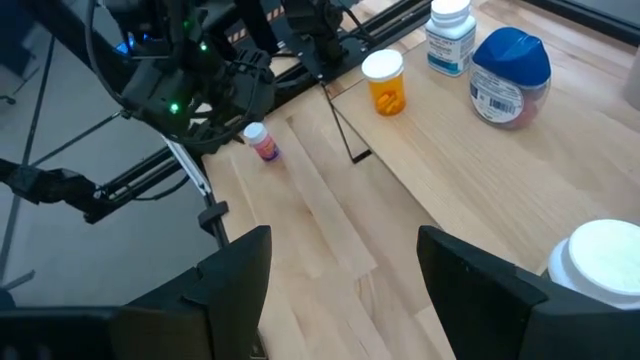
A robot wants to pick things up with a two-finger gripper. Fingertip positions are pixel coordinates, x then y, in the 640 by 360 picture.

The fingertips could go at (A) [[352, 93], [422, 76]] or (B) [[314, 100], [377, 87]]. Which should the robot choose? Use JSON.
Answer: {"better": "A", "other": "finger_hits_object"}

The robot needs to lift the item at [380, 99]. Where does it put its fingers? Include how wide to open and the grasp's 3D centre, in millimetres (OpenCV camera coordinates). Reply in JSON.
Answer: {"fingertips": [[358, 90], [414, 75]], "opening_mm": 65, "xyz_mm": [82, -116, 378]}

